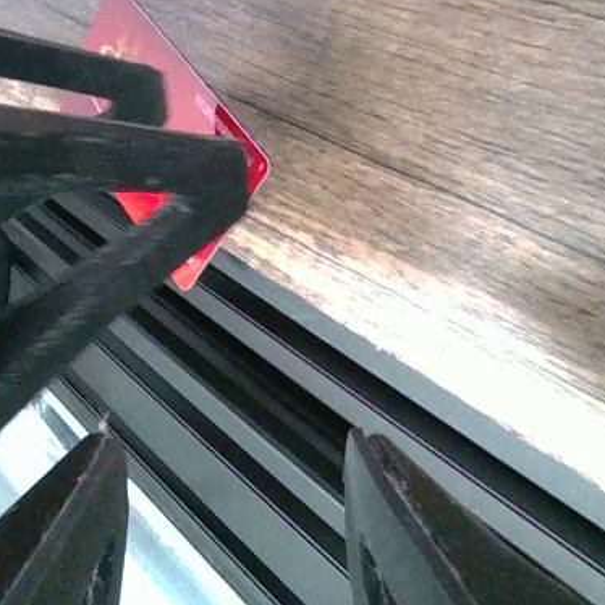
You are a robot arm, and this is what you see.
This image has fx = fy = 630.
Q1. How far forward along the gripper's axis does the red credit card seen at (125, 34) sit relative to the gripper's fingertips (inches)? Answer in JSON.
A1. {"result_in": 5.2}

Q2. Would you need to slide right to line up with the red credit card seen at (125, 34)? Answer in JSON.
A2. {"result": false}

